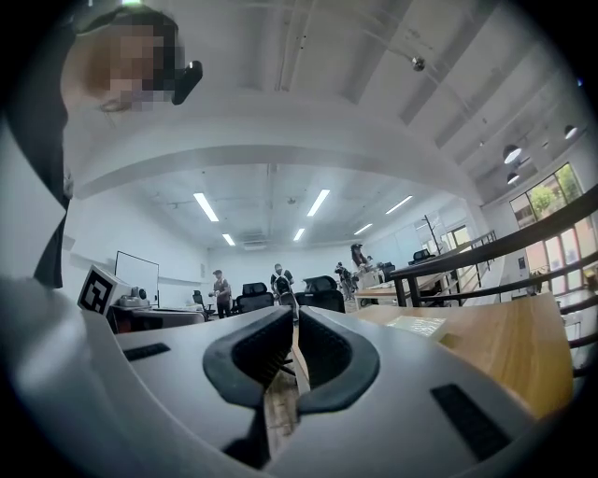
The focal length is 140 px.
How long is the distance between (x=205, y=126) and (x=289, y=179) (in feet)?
8.96

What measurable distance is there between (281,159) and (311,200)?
3473 millimetres

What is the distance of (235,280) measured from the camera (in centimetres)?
561.0

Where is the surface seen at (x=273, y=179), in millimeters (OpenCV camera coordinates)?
(-597, -1388, 3271)

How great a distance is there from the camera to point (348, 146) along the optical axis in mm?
1304

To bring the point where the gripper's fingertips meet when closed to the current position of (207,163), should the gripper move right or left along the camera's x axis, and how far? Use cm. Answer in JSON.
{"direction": "left", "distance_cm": 83.0}

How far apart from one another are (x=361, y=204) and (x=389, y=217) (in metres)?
1.50

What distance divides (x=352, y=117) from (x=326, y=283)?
7.578ft

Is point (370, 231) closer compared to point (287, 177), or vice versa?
point (287, 177)

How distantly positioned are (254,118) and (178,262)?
197.20 inches

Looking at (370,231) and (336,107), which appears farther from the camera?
(370,231)

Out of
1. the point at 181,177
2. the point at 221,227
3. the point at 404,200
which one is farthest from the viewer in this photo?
the point at 221,227

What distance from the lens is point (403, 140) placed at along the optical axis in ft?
6.26

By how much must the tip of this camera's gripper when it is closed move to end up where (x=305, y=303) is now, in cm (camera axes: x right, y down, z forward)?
(7.1, 54.4, 106.7)

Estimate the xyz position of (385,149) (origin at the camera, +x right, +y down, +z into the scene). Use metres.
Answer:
(1.162, -1.152, 1.517)

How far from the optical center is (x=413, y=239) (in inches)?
177.93

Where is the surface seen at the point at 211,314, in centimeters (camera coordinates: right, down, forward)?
(-305.9, 276.4, 417.7)

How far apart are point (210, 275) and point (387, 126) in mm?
7590

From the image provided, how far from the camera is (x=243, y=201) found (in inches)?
151.07

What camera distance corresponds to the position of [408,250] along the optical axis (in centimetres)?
460.5

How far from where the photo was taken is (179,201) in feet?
10.35

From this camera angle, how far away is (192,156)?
0.97 m

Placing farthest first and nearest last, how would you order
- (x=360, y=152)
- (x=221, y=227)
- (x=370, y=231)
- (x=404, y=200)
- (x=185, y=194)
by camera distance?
(x=370, y=231) → (x=221, y=227) → (x=404, y=200) → (x=185, y=194) → (x=360, y=152)

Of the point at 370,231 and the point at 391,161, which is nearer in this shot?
the point at 391,161

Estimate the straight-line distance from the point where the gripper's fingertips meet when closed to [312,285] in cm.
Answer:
119.3

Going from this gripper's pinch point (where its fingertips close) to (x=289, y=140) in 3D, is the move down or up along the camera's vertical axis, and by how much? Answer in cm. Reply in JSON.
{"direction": "up", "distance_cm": 92.2}

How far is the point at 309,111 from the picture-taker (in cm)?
141.5
